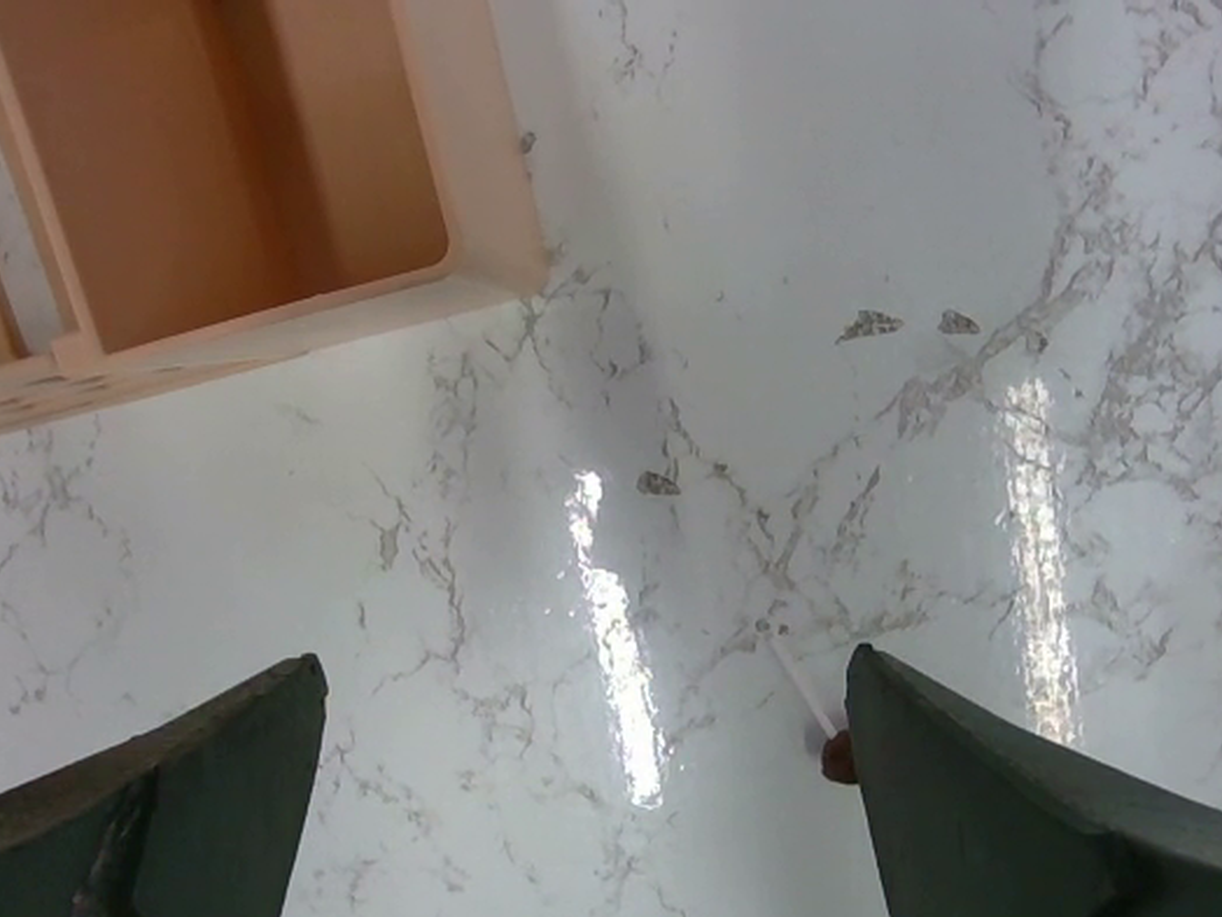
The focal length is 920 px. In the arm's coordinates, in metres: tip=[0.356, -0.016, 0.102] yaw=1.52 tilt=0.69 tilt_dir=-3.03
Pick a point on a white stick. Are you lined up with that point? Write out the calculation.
White stick: pixel (789, 663)
Spot straight below the gripper: (631, 564)
Gap right in the image ≈ 0.041 m
Gap up in the image ≈ -0.026 m
Image right, in the arm's axes = (cos(yaw), sin(yaw)) = (cos(1.52), sin(1.52)) = (0.051, 0.999)
Image up, in the arm's axes = (-sin(yaw), cos(yaw)) = (-0.999, 0.051)
Move = gap right × image right + gap up × image up = 0.041 × (0.051, 0.999) + (-0.026) × (-0.999, 0.051) = (0.028, 0.040) m
New position = tip + move = (0.356, -0.016) + (0.028, 0.040) = (0.384, 0.024) m
Distance to move = √(0.028² + 0.040²) = 0.049 m
Lined up (within 0.02 m)? 0.049 ≥ 0.02, so no
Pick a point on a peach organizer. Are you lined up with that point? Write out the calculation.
Peach organizer: pixel (260, 180)
Spot straight below the gripper: (631, 564)
Gap right in the image ≈ -0.088 m
Gap up in the image ≈ 0.095 m
Image right, in the arm's axes = (cos(yaw), sin(yaw)) = (cos(1.52), sin(1.52)) = (0.051, 0.999)
Image up, in the arm's axes = (-sin(yaw), cos(yaw)) = (-0.999, 0.051)
Move = gap right × image right + gap up × image up = -0.088 × (0.051, 0.999) + 0.095 × (-0.999, 0.051) = (-0.099, -0.083) m
New position = tip + move = (0.356, -0.016) + (-0.099, -0.083) = (0.257, -0.099) m
Distance to move = √((-0.099)² + (-0.083)²) = 0.129 m
Lined up (within 0.02 m)? 0.129 ≥ 0.02, so no
